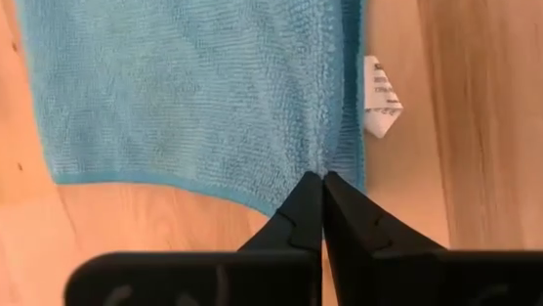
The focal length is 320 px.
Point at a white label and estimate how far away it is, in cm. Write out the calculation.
Location: (380, 109)
Edges: (383, 68), (383, 136)
Size in the image = 136 - 68 = 68 px
Physical size ≈ 2.7 cm
Distance = focal length · physical size / size in the image = 320 · 2.7 / 68 = 12.7 cm
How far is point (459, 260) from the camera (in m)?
0.035
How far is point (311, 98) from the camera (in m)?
0.125
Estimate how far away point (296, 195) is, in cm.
8.5
